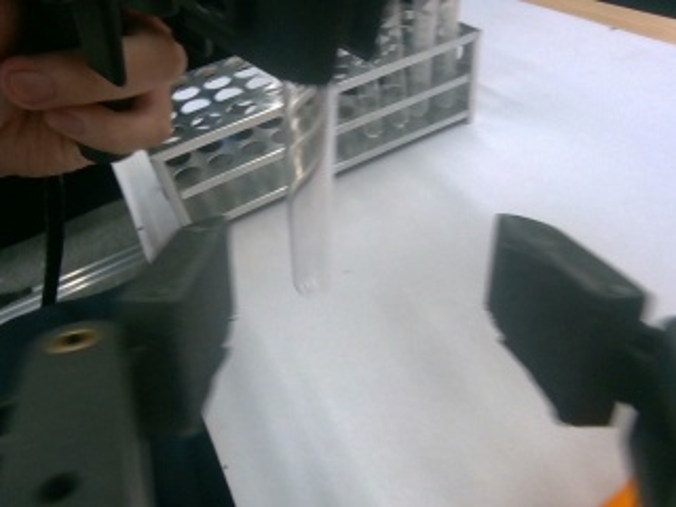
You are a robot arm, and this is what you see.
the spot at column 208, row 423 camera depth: 8.6 in
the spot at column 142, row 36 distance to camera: 6.4 in
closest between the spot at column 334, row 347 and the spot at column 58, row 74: the spot at column 58, row 74
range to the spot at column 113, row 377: 2.4 in
